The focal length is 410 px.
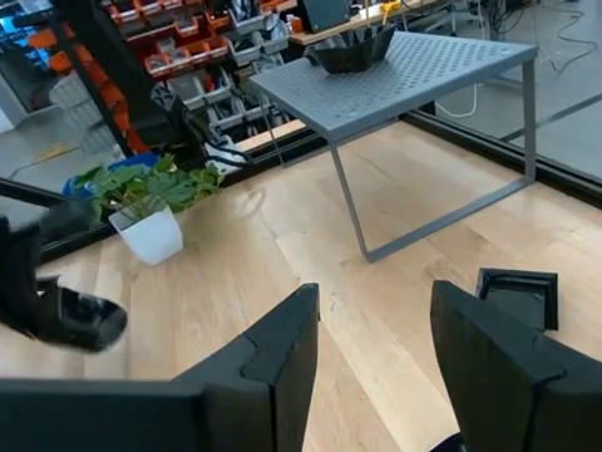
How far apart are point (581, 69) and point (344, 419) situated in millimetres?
3355

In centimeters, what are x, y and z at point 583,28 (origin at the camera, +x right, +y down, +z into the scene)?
(245.1, -171.4, 331.3)

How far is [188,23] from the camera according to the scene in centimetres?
207.8

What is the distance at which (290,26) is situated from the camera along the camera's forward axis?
2175 millimetres

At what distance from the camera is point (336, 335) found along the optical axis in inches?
14.31

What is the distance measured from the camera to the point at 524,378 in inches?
2.31

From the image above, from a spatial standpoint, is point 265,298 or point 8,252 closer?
point 8,252

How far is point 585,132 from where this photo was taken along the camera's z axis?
6.829 feet

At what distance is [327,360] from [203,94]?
2074mm

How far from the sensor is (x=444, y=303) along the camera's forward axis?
90 mm

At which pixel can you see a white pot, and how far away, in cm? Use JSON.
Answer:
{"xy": [153, 235], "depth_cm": 53.0}

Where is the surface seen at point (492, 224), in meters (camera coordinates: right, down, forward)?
(0.207, -0.002, 0.422)

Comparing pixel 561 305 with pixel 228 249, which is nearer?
pixel 561 305

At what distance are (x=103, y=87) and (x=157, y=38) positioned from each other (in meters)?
0.552

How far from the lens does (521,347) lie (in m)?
0.065

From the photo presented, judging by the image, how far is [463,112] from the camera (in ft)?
8.777

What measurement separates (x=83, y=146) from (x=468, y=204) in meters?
2.759
